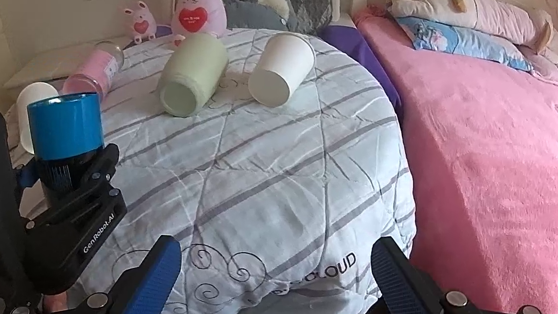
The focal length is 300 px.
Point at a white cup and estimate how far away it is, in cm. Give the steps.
Pixel: (286, 61)
Endpoints: (259, 59), (302, 80)
Size in the image = √((302 - 259)² + (80 - 59)²) = 48 px
Real size ≈ 5.7 cm
Depth = focal length · real size / size in the image = 300 · 5.7 / 48 = 35.6 cm
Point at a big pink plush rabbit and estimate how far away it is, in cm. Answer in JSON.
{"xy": [199, 11], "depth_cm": 49.3}
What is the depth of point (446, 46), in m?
0.917
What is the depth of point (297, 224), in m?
0.231
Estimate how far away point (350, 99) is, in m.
0.366
